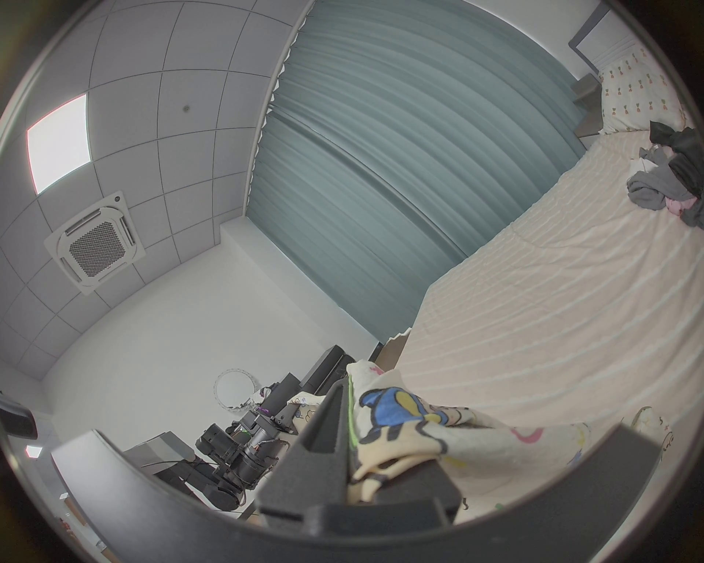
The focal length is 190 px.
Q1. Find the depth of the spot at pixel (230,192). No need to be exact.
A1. Estimated at 85 inches.

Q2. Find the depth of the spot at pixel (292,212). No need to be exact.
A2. Estimated at 85 inches.

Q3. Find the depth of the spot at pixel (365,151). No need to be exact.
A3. Estimated at 55 inches.

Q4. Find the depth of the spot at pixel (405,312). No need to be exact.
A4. Estimated at 82 inches.

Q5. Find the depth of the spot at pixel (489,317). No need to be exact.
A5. Estimated at 24 inches.

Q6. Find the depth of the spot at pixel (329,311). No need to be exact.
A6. Estimated at 99 inches.

